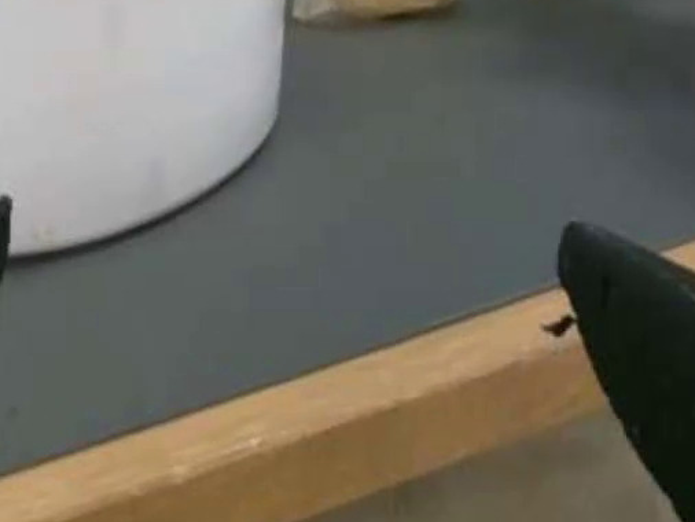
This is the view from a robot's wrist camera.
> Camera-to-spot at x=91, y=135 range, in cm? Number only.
23.3
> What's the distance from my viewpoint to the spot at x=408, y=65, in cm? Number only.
37.1
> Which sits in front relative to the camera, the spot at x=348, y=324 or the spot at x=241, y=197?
spot at x=348, y=324
